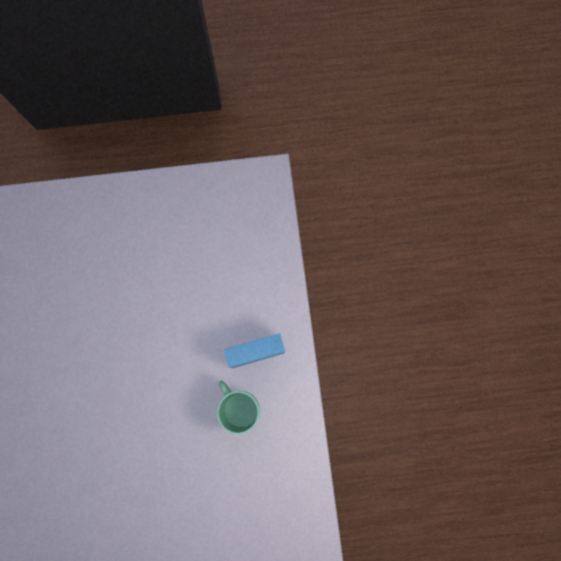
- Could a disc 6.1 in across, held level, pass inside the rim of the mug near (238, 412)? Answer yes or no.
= no
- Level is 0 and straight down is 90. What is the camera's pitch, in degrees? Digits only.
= 79
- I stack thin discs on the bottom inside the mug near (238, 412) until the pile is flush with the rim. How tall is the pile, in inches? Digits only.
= 3.5
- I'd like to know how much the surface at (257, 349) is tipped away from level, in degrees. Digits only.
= 0
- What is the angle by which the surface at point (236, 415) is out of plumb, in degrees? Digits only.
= 90
